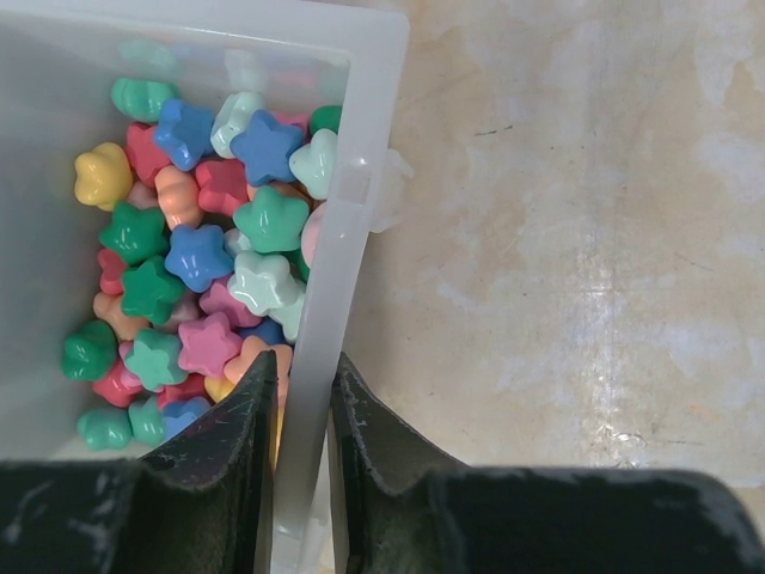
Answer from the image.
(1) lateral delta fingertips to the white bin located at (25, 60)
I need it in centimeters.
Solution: 8.1 cm to the left.
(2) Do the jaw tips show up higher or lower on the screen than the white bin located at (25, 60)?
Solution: Lower.
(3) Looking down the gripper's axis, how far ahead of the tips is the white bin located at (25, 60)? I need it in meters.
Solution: 0.065 m.
